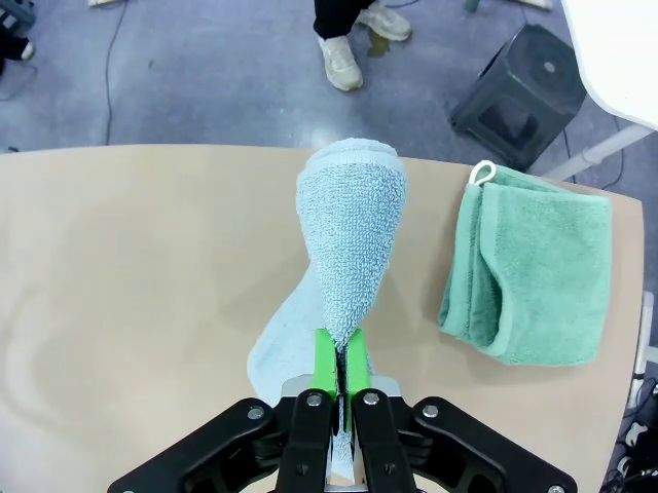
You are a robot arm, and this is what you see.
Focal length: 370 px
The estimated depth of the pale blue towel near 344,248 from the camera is 14.0 cm.
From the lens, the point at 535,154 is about 107.4 cm away.
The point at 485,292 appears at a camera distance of 32.8 cm.
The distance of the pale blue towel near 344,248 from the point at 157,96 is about 155.6 cm.
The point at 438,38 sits 129.7 cm from the camera.
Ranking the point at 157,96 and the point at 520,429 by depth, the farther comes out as the point at 157,96.
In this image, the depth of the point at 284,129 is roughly 129.3 cm.
